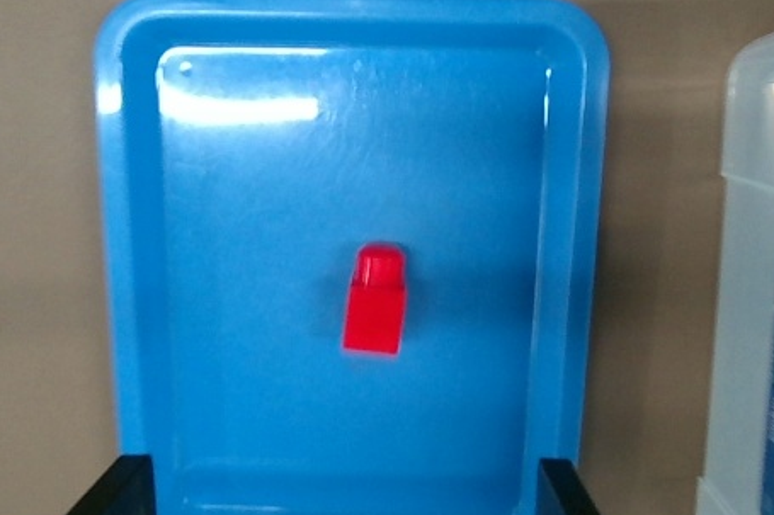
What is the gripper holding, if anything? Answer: Nothing
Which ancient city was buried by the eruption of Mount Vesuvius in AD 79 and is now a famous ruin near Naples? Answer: The city was Pompeii.
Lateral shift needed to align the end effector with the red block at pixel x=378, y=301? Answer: It's 6 mm to the right.
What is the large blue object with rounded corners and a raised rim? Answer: It is a shallow tray.
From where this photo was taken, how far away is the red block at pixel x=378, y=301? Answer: I'd say 354 mm.
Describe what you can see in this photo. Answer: A blue tray with a raised rim lies on a brown surface, with a small red block near its middle. Part of a translucent whitish container shows at the right edge. Two dark gripper fingertips poke in at the bottom.
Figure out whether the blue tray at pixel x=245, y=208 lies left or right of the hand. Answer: Hmm, left.
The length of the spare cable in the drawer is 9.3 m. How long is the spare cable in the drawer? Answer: The spare cable is 9.3 m long.
